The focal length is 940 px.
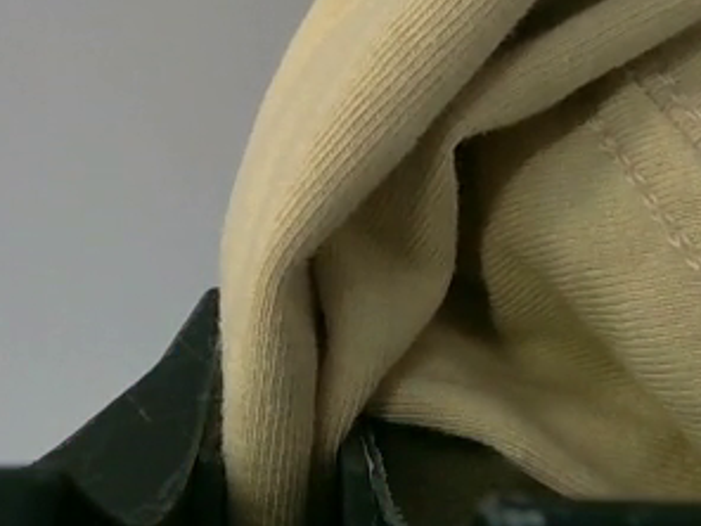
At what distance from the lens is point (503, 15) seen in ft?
0.255

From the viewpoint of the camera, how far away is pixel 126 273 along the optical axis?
32.1 centimetres

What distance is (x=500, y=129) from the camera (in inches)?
3.90

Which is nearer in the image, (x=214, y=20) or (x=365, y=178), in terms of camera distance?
(x=365, y=178)

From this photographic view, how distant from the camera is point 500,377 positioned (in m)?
0.104

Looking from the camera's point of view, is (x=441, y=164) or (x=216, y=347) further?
(x=216, y=347)

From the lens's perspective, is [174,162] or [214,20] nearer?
[214,20]

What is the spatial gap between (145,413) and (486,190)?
0.139ft

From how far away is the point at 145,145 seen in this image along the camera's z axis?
0.294 m

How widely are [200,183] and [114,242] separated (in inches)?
1.42

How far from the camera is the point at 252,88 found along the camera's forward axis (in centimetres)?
29.1

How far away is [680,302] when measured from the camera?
91 millimetres

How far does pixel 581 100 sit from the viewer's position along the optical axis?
96 millimetres

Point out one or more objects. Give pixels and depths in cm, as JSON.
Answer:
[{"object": "tan t-shirt", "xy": [631, 167], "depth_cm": 9.4}]

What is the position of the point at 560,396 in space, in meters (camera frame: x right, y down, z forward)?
(0.023, 0.014, 0.104)

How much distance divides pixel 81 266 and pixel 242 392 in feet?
0.817

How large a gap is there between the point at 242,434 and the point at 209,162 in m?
0.231

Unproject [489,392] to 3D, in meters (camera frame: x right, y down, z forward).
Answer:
(0.014, 0.013, 0.099)
